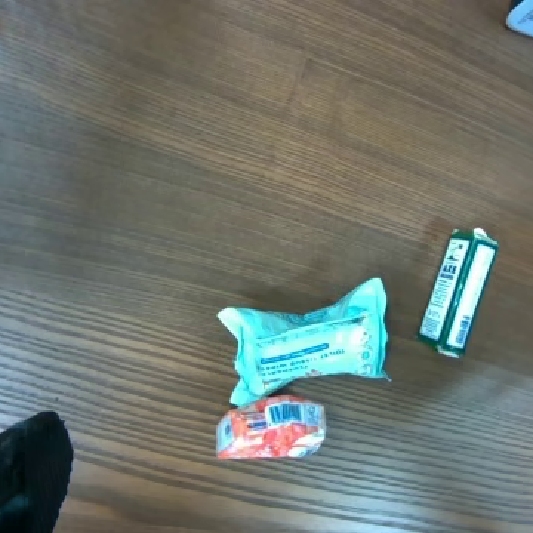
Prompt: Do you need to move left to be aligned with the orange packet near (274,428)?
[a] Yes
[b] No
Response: a

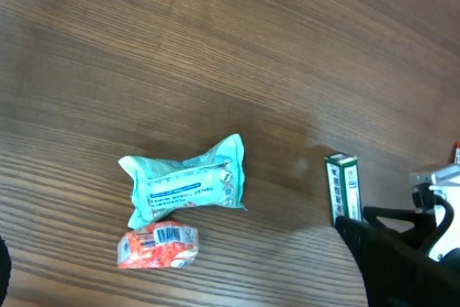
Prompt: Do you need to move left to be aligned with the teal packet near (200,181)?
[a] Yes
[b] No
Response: b

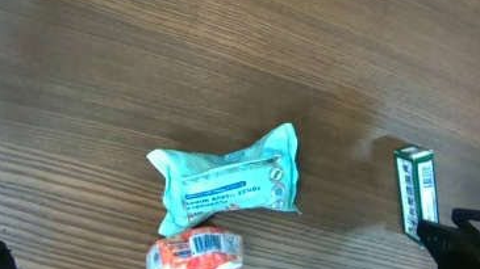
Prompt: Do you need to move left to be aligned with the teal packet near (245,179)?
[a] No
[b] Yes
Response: a

